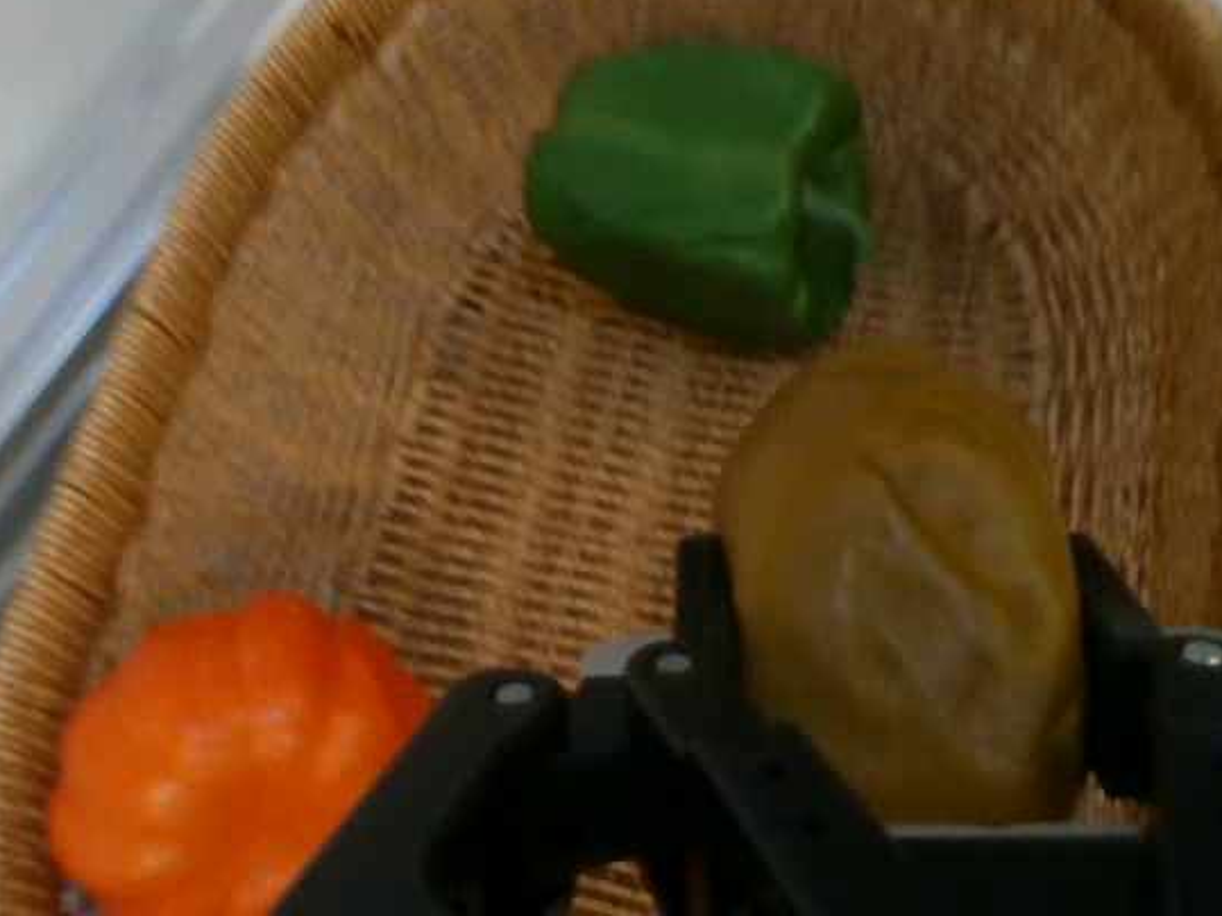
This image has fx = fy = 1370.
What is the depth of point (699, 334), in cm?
37.4
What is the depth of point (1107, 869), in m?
0.11
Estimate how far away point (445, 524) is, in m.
0.38
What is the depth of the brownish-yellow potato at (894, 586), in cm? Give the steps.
Real size ≈ 3.9 cm
Opposite edges: (733, 597), (1075, 574)
Size in pixels = √((1075 − 733)² + (597 − 574)²) = 343 px
Depth = focal length × real size ÷ size in pixels = 1370 × 3.9 ÷ 343 = 15.6 cm
